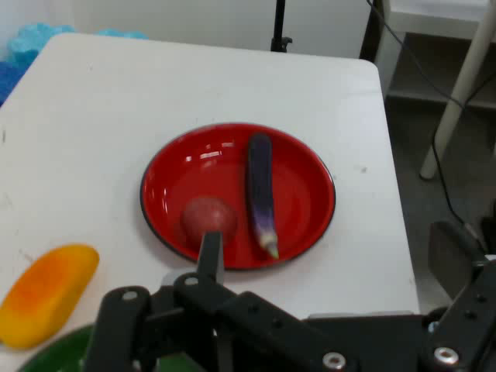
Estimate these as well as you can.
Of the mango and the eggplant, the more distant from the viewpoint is the eggplant.
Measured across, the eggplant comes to 1.3 inches.
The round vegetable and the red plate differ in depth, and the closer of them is the round vegetable.
